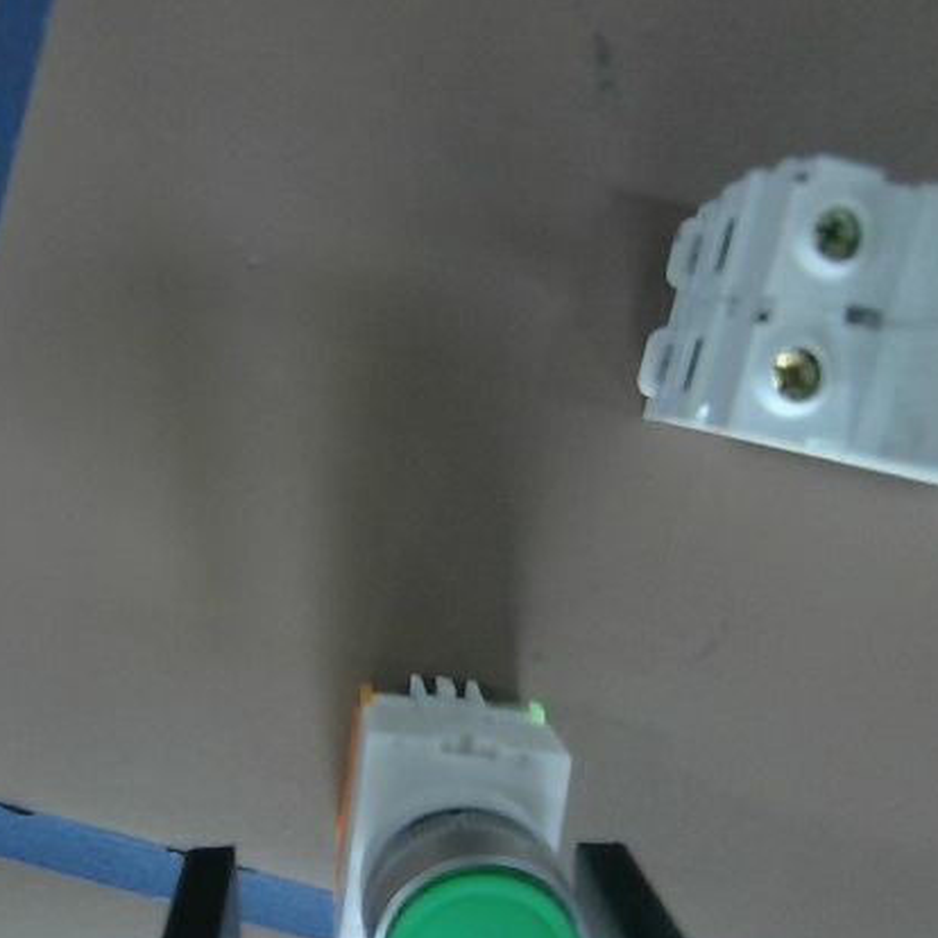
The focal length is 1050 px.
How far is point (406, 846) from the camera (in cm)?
13.2
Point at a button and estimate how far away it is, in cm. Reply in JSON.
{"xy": [463, 887], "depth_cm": 12.2}
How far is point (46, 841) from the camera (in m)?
0.184
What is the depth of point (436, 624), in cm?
18.0
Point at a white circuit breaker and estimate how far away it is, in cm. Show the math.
Pixel: (859, 347)
Edges: (838, 159), (838, 461)
Size in pixels = 461 - 159 = 302 px
Actual size ≈ 3.7 cm
Distance from the camera = focal length * actual size / size in pixels = 1050 * 3.7 / 302 = 12.9 cm
